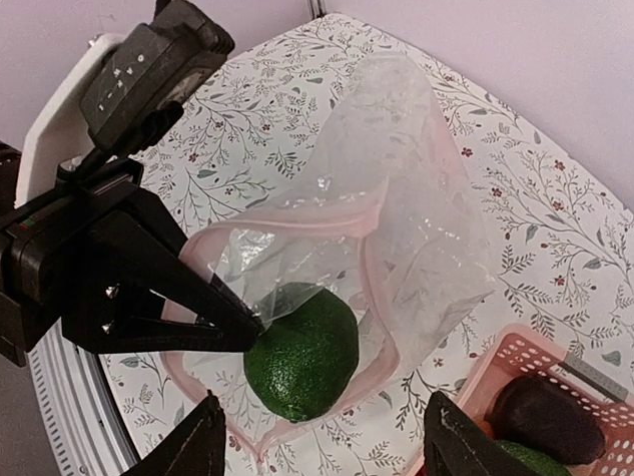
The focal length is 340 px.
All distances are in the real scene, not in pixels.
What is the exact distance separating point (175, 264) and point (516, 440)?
0.293 m

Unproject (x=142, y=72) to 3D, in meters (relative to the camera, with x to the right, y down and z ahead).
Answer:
(-0.050, -0.048, 0.082)

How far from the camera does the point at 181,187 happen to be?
0.487 m

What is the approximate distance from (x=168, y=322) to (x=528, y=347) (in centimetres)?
27.2

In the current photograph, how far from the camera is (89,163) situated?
113 mm

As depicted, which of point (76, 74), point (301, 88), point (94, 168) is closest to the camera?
point (76, 74)

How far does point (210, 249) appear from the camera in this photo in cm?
13.0

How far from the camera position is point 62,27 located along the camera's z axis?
1.394 ft

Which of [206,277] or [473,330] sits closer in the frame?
[206,277]

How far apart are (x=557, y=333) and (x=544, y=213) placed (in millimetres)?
154

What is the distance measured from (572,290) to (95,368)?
1.995ft

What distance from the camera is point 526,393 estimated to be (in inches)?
9.16

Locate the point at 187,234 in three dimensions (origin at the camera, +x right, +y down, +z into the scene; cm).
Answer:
(-17.6, -0.4, 44.2)

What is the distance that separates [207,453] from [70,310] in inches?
3.35

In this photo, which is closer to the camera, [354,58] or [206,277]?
[206,277]

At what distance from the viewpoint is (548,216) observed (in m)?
0.367

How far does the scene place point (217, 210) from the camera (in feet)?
1.488

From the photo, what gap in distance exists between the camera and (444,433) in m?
0.075

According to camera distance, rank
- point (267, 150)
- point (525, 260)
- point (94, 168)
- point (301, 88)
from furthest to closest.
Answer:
point (301, 88) > point (267, 150) > point (525, 260) > point (94, 168)

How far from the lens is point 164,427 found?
32.3cm

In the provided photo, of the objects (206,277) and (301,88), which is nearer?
(206,277)

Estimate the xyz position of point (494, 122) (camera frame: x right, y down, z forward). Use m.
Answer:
(0.270, -0.175, 0.452)

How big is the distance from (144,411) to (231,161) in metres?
0.366
